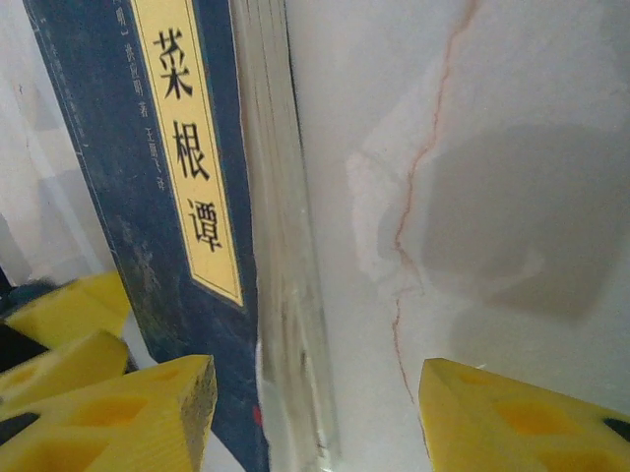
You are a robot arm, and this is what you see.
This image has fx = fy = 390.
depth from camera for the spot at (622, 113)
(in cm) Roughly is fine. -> 6 cm
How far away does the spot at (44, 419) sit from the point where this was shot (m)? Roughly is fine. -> 0.06 m
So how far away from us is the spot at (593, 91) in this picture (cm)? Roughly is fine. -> 6 cm
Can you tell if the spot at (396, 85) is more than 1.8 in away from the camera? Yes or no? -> yes
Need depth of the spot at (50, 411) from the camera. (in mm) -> 65 mm
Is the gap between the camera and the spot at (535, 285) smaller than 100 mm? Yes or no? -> yes
